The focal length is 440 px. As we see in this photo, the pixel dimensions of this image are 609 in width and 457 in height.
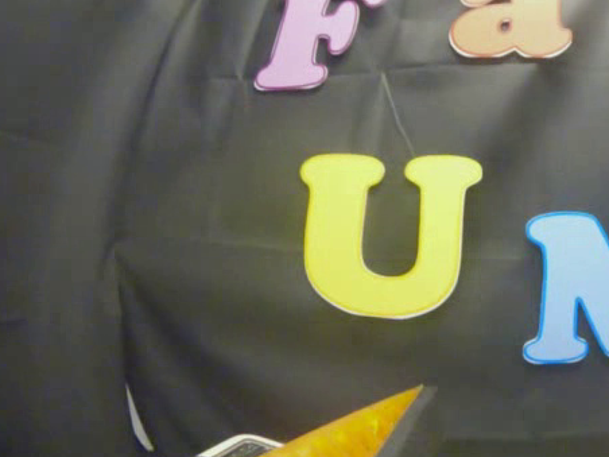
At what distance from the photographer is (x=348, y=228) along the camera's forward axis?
32.26 inches

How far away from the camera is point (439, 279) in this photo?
73.4cm

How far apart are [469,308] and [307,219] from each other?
0.363m

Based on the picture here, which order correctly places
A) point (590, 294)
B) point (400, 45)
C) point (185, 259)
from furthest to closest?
1. point (185, 259)
2. point (400, 45)
3. point (590, 294)

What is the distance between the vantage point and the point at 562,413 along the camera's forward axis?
2.046ft

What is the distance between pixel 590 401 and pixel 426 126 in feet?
2.238

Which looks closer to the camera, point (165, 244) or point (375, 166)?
point (375, 166)

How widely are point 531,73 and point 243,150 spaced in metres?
0.645

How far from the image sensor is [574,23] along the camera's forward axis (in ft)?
2.230

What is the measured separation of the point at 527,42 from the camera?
0.720 metres

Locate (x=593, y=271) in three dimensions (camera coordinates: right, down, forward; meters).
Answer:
(0.493, 0.098, 0.624)

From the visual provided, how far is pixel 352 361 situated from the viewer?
31.39 inches

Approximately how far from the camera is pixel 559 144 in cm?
67.5

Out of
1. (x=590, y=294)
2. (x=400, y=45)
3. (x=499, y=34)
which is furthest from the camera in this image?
(x=400, y=45)

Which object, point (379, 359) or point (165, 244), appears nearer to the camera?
point (379, 359)

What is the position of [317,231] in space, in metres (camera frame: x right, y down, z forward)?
(0.025, 0.006, 0.845)

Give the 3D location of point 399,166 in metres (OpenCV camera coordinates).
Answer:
(0.181, -0.135, 0.806)

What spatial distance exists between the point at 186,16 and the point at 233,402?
112.4 cm

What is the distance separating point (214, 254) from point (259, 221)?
0.135 meters

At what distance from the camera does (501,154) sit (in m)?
0.724

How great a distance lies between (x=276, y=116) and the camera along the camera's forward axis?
3.088ft

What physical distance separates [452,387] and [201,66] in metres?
1.025
